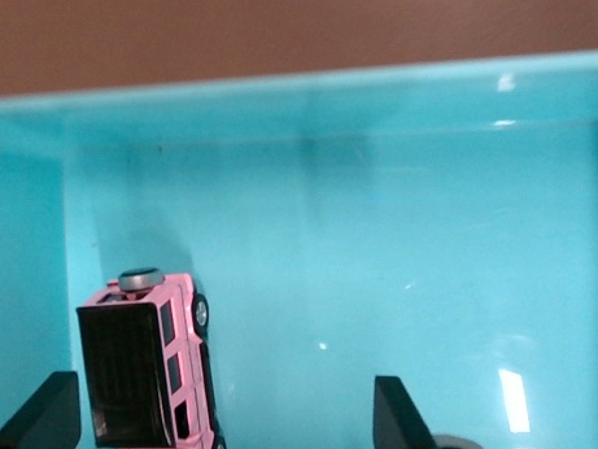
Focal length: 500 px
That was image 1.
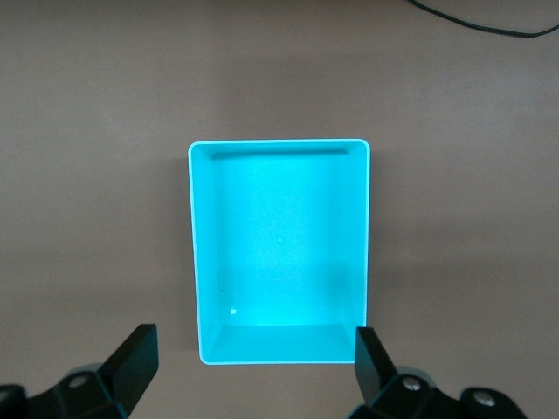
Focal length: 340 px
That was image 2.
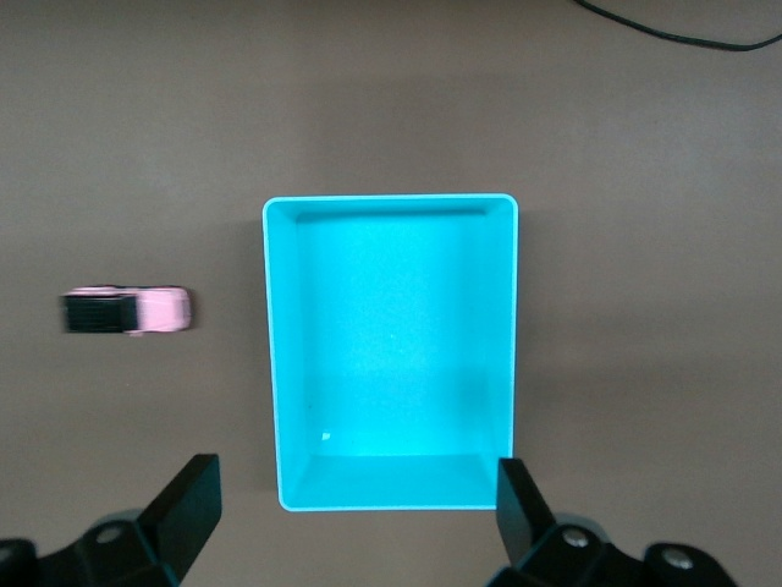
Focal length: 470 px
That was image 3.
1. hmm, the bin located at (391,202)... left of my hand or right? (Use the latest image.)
Right
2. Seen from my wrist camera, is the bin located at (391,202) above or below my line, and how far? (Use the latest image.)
Up: 115 mm
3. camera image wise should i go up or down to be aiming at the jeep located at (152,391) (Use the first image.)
Down
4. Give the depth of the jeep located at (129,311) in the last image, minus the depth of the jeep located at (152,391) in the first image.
297 mm
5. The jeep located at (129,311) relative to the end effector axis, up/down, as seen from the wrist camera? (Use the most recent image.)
Up: 3 mm
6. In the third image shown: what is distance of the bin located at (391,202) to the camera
Approx. 462 mm
